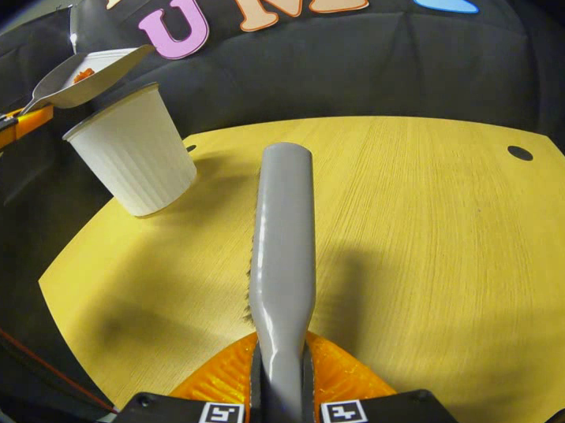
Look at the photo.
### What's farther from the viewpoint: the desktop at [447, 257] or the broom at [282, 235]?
the desktop

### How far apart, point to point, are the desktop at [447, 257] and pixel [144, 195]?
about 39.5 cm

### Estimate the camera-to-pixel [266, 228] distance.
about 12.5 cm

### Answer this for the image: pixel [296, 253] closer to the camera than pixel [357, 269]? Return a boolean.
true

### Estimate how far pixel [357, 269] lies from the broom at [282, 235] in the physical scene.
about 11.3 cm

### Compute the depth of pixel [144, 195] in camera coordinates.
about 35.5 cm

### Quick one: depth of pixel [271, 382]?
about 8.3 cm

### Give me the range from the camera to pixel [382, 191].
about 28.2 cm

